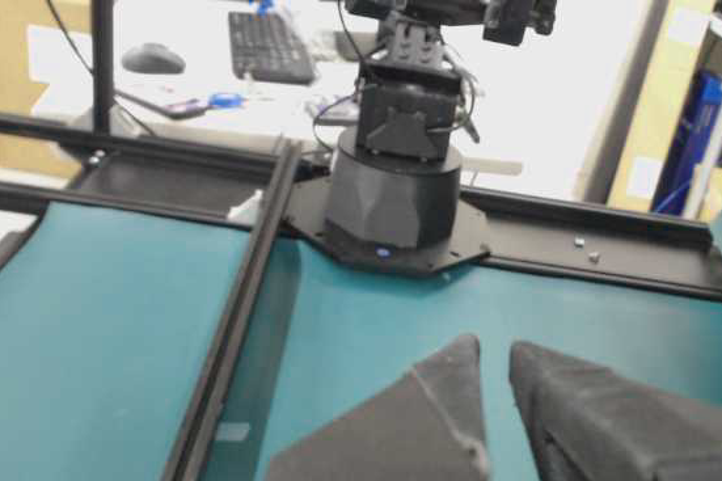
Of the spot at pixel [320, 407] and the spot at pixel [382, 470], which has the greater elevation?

spot at pixel [382, 470]

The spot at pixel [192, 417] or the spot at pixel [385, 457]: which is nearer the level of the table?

spot at pixel [192, 417]

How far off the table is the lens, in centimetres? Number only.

37.7

